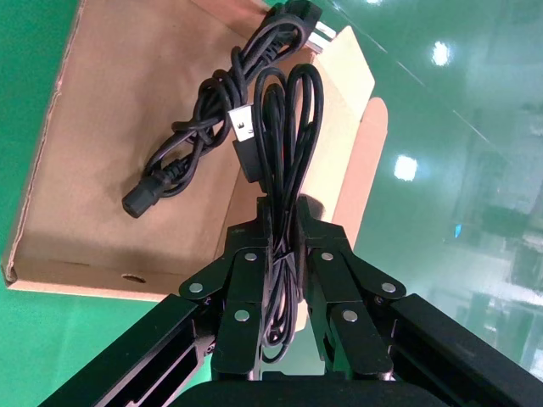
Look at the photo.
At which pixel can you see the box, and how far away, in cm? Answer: <103, 109>, 27.9 cm
